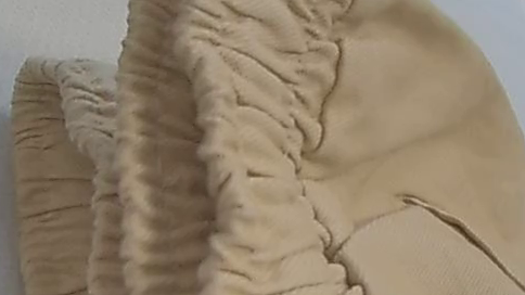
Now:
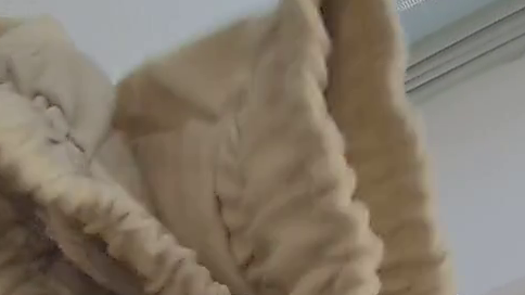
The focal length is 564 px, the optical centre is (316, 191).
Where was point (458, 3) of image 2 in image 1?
out of view
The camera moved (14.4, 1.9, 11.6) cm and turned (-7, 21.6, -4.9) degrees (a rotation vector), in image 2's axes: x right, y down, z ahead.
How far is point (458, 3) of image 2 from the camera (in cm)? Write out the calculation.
In image 1: out of view, so can't triangulate
Depth ≈ 168.6 cm
